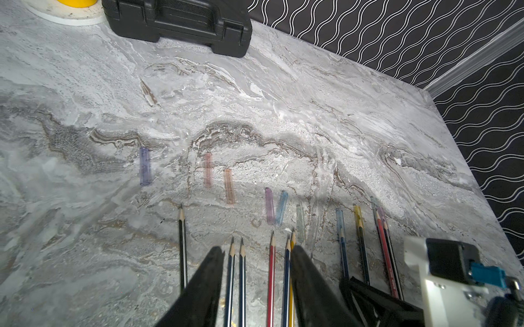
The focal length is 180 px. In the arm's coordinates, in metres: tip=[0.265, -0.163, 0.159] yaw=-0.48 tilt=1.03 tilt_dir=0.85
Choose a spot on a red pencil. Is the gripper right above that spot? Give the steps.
Red pencil: at (271, 244)
Spot straight below the gripper: (212, 262)
Error right in the picture: about 0.072 m
Error up in the picture: about 0.020 m
Picture right, in the arm's axes = (cos(yaw), sin(yaw)) = (cos(-0.48), sin(-0.48)) = (0.887, -0.462)
Picture up, in the arm's axes = (-sin(yaw), cos(yaw)) = (0.462, 0.887)
Move = error right * picture right + error up * picture up = 0.072 * (0.887, -0.462) + 0.020 * (0.462, 0.887) = (0.073, -0.016) m
New position = tip + move = (0.265, -0.163) + (0.073, -0.016) = (0.338, -0.179) m
Distance to move = sqrt(0.073^2 + (-0.016)^2) = 0.075 m
Lined up (within 0.02 m)? 0.075 >= 0.02, so no
